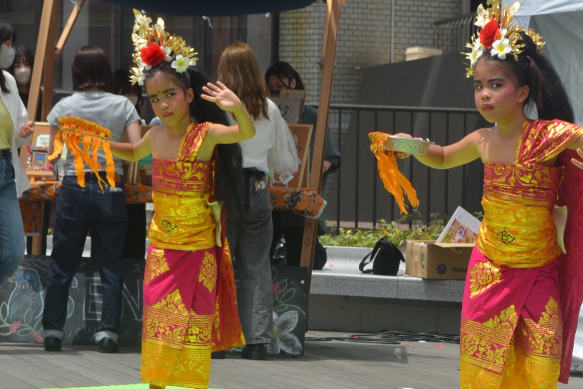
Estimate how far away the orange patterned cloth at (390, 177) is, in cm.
726.1
